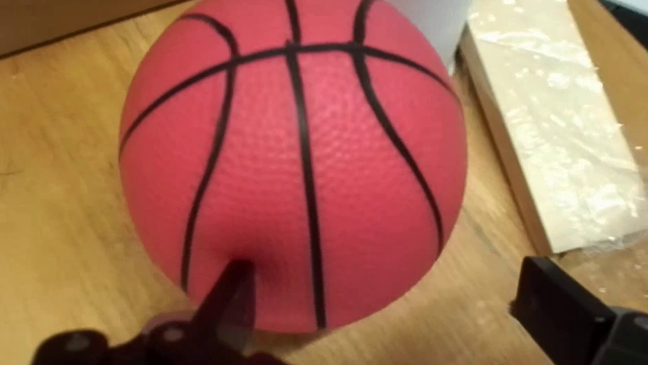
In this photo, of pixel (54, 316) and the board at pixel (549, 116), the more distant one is the board at pixel (549, 116).
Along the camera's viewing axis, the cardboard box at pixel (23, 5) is 23 cm out.
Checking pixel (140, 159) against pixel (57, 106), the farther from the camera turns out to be pixel (57, 106).
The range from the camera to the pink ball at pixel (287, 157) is 13 cm.
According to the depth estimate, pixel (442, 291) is 23 cm from the camera.
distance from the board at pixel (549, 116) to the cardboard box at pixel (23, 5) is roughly 25 cm
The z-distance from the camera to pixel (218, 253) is 14 cm.
